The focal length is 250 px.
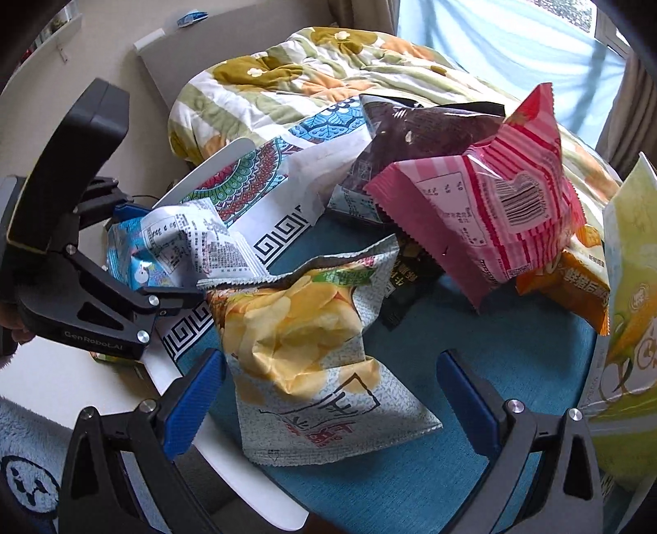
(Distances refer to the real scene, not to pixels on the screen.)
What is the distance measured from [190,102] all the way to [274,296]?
86.4 cm

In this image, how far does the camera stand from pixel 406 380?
5.74 inches

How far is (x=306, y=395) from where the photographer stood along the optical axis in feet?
0.31

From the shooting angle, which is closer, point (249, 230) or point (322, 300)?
point (322, 300)

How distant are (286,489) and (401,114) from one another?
0.821 feet

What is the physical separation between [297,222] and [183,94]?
2.736 ft

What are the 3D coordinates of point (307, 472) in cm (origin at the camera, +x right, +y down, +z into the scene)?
(-1.3, 12.2, 12.4)

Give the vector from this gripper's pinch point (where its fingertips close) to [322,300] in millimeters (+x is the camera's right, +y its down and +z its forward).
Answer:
(-3, -28, -29)

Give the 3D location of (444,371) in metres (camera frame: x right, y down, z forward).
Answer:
(0.052, 0.042, 0.100)

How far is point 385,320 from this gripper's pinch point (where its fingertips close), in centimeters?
5.2

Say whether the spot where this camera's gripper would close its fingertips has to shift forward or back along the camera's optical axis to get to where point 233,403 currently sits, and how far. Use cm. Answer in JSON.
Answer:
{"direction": "forward", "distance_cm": 2.3}

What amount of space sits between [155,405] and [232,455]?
4.04 inches

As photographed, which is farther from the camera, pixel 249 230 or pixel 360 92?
pixel 360 92

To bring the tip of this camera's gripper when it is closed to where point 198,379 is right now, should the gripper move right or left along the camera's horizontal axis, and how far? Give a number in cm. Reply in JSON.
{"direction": "left", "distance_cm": 5.2}

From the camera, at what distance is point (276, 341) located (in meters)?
0.10

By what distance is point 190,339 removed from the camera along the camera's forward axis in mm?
169

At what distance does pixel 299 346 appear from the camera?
100mm

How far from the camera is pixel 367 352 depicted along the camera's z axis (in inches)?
6.19

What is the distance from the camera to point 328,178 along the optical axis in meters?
0.19

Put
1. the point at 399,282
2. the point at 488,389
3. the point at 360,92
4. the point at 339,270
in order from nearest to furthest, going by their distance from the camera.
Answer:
the point at 488,389 → the point at 339,270 → the point at 399,282 → the point at 360,92

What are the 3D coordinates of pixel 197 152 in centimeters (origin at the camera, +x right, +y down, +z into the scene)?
(-41.2, -40.0, 63.9)

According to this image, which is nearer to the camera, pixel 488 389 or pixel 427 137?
pixel 488 389

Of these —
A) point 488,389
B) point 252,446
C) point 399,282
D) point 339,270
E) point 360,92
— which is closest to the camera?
point 488,389

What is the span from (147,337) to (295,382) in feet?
0.24

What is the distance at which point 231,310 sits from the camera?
112 millimetres

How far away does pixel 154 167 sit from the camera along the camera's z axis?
32.08 inches

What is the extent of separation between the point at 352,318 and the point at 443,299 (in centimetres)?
9.7
